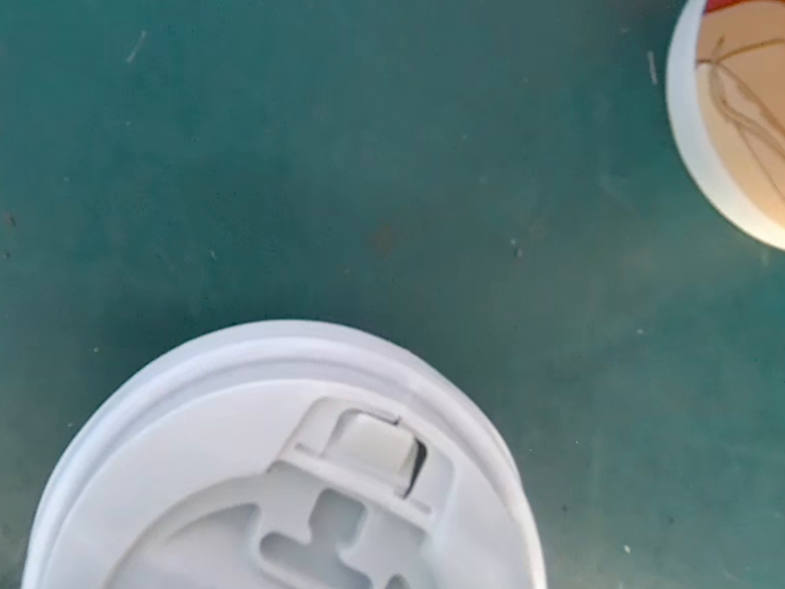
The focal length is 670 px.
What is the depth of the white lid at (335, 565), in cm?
10.6
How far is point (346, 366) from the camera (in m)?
0.110
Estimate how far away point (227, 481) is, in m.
0.109
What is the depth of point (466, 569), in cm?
10.7
